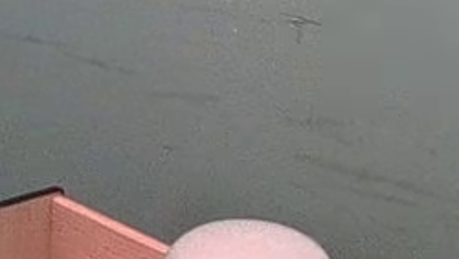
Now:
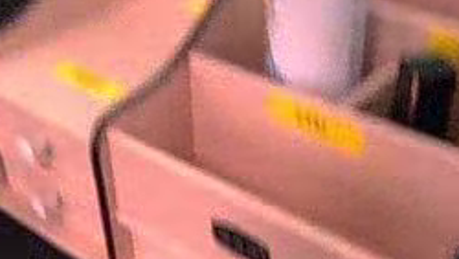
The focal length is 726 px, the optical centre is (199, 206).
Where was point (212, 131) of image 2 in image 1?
out of view
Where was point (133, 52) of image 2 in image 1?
out of view
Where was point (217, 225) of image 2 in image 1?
out of view
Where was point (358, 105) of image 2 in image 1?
out of view
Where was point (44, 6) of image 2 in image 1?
out of view
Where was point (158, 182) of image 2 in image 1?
out of view
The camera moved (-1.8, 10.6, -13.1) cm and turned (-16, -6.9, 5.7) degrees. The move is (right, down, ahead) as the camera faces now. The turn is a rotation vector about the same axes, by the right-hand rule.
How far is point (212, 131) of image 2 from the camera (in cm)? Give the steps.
Same point in image 1: out of view, so can't triangulate
Depth ≈ 36.4 cm
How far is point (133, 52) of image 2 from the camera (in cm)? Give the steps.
Same point in image 1: out of view, so can't triangulate
Depth ≈ 40.2 cm
